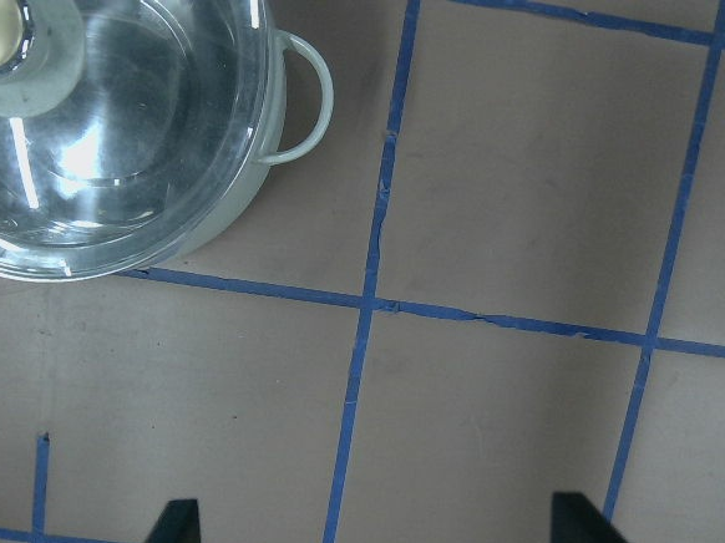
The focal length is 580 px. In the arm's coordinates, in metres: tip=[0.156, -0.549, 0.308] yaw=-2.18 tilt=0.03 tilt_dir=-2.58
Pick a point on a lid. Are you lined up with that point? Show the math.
Lid: pixel (92, 127)
Where the gripper would land: (335, 332)
Gap right in the picture ~ -0.155 m
Gap up in the picture ~ 0.148 m
Picture right, in the arm's axes = (cos(yaw), sin(yaw)) = (cos(-2.18), sin(-2.18)) = (-0.572, -0.820)
Picture up, in the arm's axes = (-sin(yaw), cos(yaw)) = (0.820, -0.572)
Move = gap right * picture right + gap up * picture up = -0.155 * (-0.572, -0.820) + 0.148 * (0.820, -0.572) = (0.210, 0.042) m
Goal = tip + move = (0.156, -0.549) + (0.210, 0.042) = (0.366, -0.507) m
Length of the move = sqrt(0.210**2 + 0.042**2) = 0.214 m
Lined up (within 0.02 m)? 0.214 >= 0.02, so no
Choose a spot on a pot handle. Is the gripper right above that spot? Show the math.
Pot handle: pixel (292, 42)
Where the gripper would land: (335, 332)
Gap right in the picture ~ -0.027 m
Gap up in the picture ~ 0.181 m
Picture right, in the arm's axes = (cos(yaw), sin(yaw)) = (cos(-2.18), sin(-2.18)) = (-0.572, -0.820)
Picture up, in the arm's axes = (-sin(yaw), cos(yaw)) = (0.820, -0.572)
Move = gap right * picture right + gap up * picture up = -0.027 * (-0.572, -0.820) + 0.181 * (0.820, -0.572) = (0.164, -0.081) m
Goal = tip + move = (0.156, -0.549) + (0.164, -0.081) = (0.320, -0.630) m
Length of the move = sqrt(0.164**2 + (-0.081)**2) = 0.183 m
Lined up (within 0.02 m)? 0.183 >= 0.02, so no
